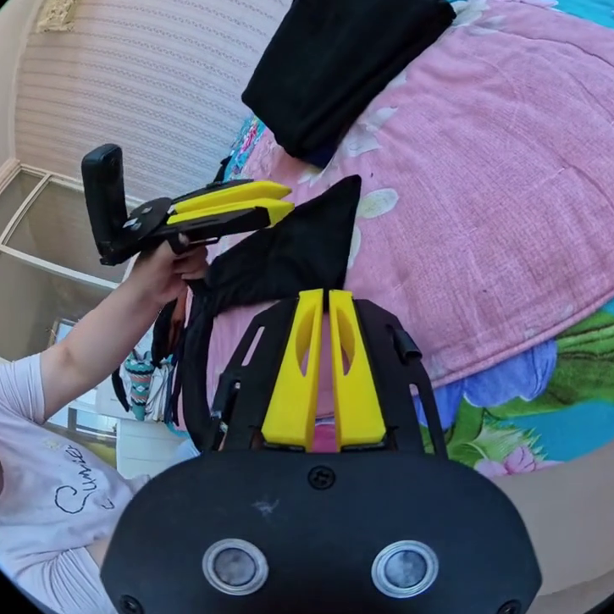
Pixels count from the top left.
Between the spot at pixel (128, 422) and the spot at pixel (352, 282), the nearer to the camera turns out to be the spot at pixel (352, 282).
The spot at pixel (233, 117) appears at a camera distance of 158.9 centimeters.
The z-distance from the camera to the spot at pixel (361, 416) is 6.5 centimeters.
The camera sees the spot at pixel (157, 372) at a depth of 121.1 centimeters.
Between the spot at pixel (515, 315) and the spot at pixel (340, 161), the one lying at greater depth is the spot at pixel (340, 161).
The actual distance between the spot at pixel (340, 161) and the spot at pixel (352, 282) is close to 18.3 centimeters.
